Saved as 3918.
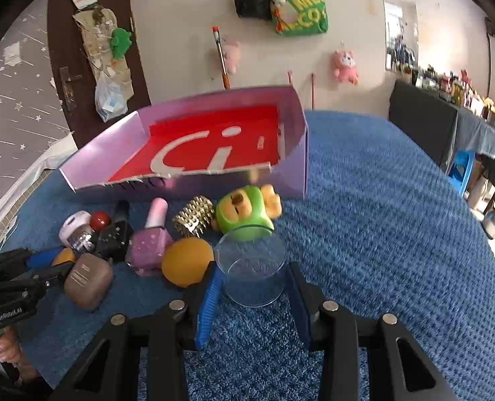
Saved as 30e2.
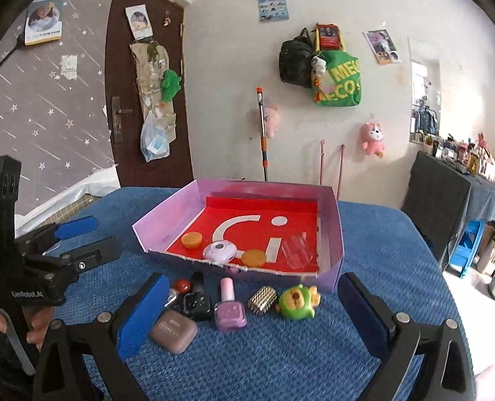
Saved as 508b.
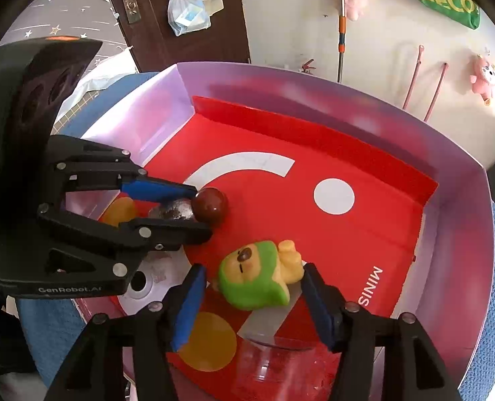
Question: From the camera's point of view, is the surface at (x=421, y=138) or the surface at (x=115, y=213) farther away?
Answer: The surface at (x=115, y=213)

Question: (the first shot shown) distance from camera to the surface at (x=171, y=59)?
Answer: 114.0 cm

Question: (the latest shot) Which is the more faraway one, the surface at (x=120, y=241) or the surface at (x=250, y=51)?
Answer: The surface at (x=250, y=51)

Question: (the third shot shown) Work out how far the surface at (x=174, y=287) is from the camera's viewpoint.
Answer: 8.8 cm

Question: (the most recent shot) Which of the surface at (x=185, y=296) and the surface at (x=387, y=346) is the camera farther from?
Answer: The surface at (x=185, y=296)

